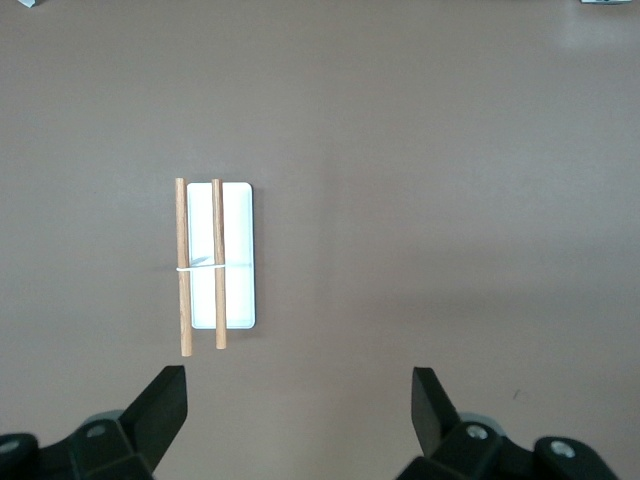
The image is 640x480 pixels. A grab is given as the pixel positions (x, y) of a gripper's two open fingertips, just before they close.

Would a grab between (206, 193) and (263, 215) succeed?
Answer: No

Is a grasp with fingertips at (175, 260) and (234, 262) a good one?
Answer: Yes

